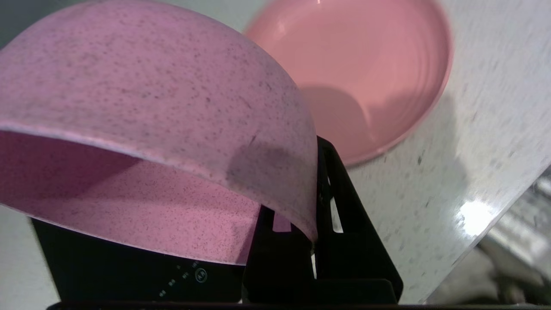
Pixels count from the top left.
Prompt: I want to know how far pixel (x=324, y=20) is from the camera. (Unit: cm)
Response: Approximately 27.7 cm.

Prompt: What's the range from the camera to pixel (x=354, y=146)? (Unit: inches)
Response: The depth is 9.2 in.

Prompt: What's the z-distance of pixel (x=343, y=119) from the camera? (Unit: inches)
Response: Approximately 9.9 in.

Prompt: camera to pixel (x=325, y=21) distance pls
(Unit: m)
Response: Maybe 0.277 m.

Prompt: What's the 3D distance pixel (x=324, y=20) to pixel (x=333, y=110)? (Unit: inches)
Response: It comes to 3.8 in.

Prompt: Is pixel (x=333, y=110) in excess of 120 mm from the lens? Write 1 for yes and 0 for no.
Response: 1

